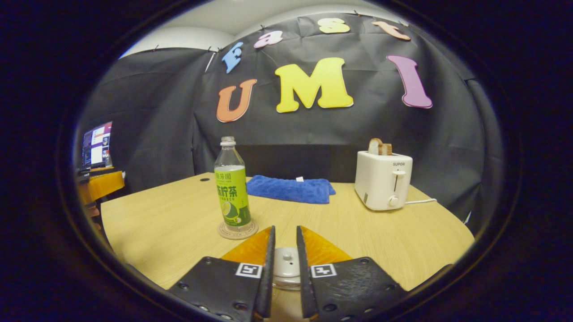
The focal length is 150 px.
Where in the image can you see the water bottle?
(231, 188)

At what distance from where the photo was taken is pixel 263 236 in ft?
0.367

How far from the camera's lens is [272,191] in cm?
48.6

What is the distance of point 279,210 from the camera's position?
1.198 ft

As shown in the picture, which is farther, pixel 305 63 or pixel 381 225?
pixel 305 63

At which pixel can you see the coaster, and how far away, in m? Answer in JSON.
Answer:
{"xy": [235, 235], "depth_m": 0.239}

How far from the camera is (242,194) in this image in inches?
9.46

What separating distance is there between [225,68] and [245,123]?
64.9 centimetres

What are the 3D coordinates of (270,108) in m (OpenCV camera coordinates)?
(-0.086, -0.324, 0.655)

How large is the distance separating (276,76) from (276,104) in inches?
8.10

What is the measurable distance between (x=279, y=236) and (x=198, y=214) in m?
0.234

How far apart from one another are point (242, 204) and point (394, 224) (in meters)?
0.336

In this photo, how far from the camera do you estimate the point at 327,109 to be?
54.1cm

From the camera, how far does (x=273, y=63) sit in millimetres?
617

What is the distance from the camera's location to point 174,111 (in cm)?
72.3

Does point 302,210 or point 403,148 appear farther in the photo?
point 403,148

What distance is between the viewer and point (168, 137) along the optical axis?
701 mm

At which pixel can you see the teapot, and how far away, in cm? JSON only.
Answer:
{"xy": [286, 266], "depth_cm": 7.0}

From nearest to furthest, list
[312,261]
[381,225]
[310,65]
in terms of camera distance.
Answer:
[312,261]
[381,225]
[310,65]

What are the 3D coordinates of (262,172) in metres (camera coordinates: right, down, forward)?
(-0.130, 0.041, 0.713)
